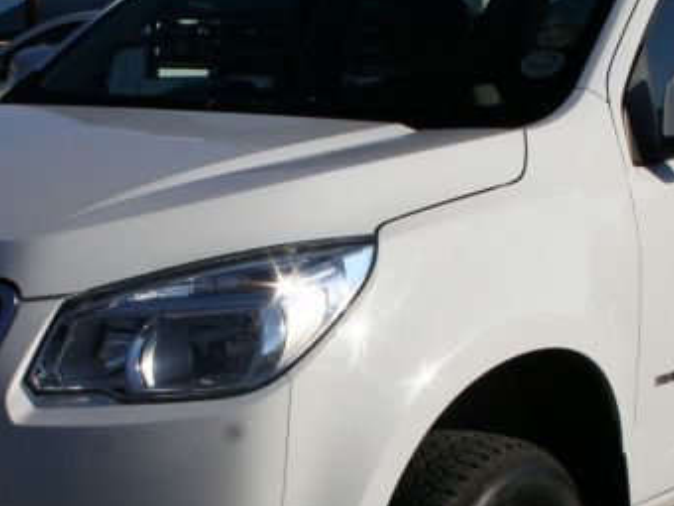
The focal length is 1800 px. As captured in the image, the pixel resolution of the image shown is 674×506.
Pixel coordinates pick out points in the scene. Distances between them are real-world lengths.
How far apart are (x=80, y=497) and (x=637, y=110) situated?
1.67 meters

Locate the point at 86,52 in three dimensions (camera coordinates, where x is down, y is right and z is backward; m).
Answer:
(-0.54, -0.67, -4.90)

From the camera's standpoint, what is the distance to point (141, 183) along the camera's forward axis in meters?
3.37

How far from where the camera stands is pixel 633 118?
4025 mm

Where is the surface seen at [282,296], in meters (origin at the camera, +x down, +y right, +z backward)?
(0.08, -0.09, -3.10)

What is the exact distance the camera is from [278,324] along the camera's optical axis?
10.1ft

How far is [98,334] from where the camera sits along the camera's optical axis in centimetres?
309

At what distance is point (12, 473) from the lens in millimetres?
3032

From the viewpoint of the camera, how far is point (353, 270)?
3205 mm

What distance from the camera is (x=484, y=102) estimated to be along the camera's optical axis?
13.3 ft

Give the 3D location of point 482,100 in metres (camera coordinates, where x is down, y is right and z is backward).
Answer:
(-0.34, 0.33, -4.08)

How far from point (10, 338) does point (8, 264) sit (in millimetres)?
131

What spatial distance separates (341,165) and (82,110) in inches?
43.4

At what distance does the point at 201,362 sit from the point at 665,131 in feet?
4.61

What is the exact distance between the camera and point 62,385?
3.06 meters

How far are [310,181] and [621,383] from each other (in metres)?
0.93

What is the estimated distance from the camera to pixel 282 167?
136 inches
